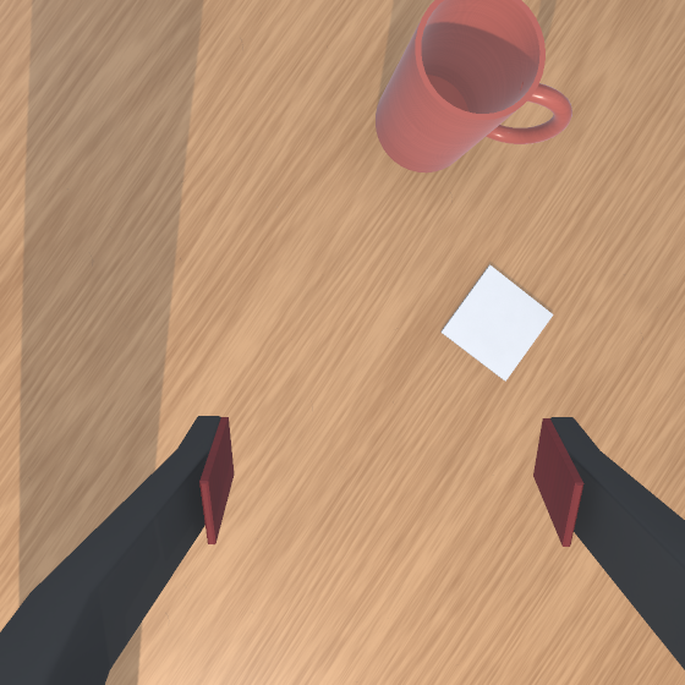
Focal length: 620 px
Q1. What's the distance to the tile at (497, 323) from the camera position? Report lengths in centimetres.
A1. 42 centimetres

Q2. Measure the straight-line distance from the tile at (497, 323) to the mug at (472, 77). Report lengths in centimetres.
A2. 16 centimetres

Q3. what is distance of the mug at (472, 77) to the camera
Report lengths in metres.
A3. 0.39 metres

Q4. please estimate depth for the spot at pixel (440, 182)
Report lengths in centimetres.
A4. 42 centimetres

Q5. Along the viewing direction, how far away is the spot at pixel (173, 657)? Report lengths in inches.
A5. 16 inches

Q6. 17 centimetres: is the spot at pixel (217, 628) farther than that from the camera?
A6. yes

